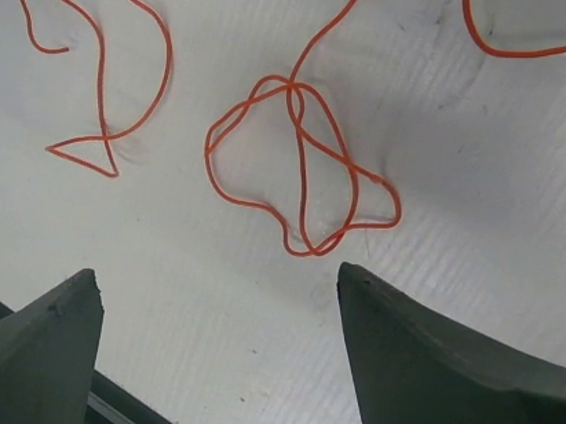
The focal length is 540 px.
[request] Is the separation between the point at 375,233 and the camera under 10 cm? Yes or no?
[reply] no
[request] Next, the distance between the point at 223,354 and the point at 375,233. (in centimetres)
[reply] 9.8 cm
[request] What is the distance between the camera and the point at 159,17 in centimetres?
[reply] 22.9 cm
[request] What's the z-distance of the point at 237,214 from the camera in centimetres?
[reply] 24.0 cm
[request] Which lies at a shorter distance from the camera: the point at 455,342 or the point at 223,354?
[reply] the point at 455,342
[request] Tell me if the point at 435,208 is farther away than the point at 79,201. Yes or no?
[reply] no
[request] How far off is the point at 455,342 from the point at 435,208 in centimetres?
[reply] 12.4 cm
